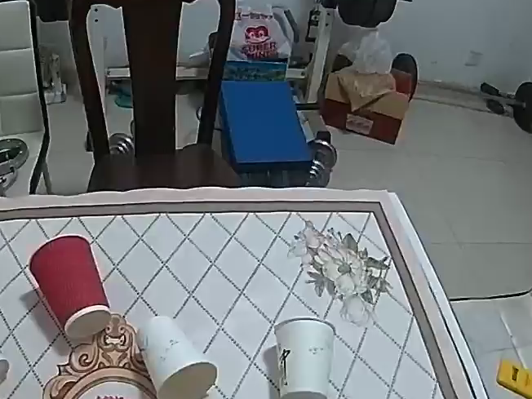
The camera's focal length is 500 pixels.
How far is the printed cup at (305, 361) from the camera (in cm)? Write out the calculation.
True size ≈ 6.0 cm
Edge pixels: (277, 361), (330, 361)
Apparent size = 330 - 277 = 53 px
Depth = focal length * true size / apparent size = 500 * 6.0 / 53 = 56.6 cm
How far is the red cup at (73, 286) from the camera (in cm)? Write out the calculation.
True size ≈ 13.0 cm
Edge pixels: (50, 239), (97, 333)
Apparent size = sqrt((97 - 50)^2 + (333 - 239)^2) = 105 px
Depth = focal length * true size / apparent size = 500 * 13.0 / 105 = 61.9 cm
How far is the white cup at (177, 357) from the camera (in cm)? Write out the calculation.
True size ≈ 5.8 cm
Edge pixels: (148, 369), (197, 350)
Apparent size = sqrt((197 - 148)^2 + (369 - 350)^2) = 53 px
Depth = focal length * true size / apparent size = 500 * 5.8 / 53 = 54.7 cm
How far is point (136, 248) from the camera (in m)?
0.716
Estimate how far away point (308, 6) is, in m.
2.213
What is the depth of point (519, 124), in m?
2.609
